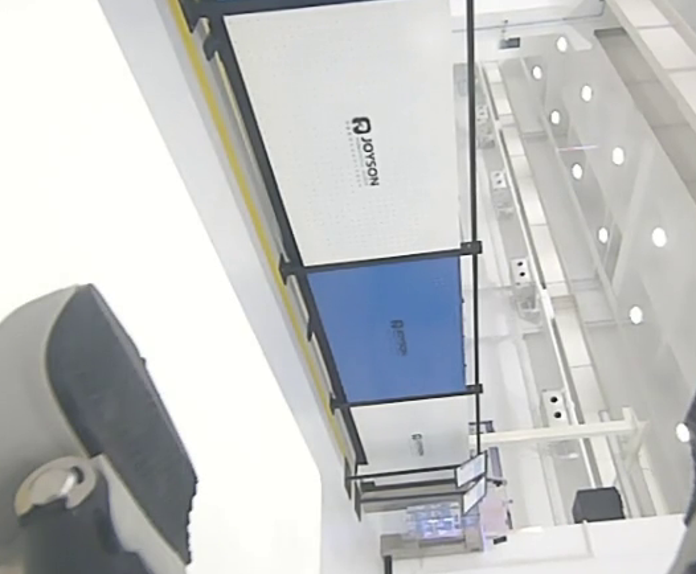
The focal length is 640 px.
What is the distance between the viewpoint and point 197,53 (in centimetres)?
233.0

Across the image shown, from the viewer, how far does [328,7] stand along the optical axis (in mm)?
2210

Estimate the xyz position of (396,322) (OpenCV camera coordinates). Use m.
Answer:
(0.259, 0.187, 3.195)

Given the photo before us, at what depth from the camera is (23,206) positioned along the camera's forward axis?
35.0 cm

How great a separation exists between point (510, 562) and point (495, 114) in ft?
13.761

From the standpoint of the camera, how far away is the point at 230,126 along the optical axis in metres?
2.544

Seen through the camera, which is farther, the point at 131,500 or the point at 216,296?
the point at 216,296

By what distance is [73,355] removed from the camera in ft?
0.340

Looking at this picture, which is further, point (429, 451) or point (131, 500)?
point (429, 451)

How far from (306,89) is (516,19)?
3.430m

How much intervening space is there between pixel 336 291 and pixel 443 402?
114.9 centimetres

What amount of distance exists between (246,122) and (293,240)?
24.69 inches

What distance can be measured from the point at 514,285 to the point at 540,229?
0.698 metres

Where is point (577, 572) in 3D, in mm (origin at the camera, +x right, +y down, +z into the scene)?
(1437, 1789, 3660)

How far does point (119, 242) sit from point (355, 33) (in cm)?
203.7

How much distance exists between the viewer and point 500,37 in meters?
5.213

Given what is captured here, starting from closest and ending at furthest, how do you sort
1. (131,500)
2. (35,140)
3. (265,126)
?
1. (131,500)
2. (35,140)
3. (265,126)

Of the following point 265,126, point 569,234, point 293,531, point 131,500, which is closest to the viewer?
point 131,500

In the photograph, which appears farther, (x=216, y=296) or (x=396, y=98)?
(x=396, y=98)

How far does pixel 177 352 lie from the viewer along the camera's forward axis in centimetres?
53.8

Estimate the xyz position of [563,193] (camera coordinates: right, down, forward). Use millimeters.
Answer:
(2169, -937, 5946)

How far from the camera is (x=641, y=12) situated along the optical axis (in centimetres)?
469.3

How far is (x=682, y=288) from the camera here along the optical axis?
4488 millimetres
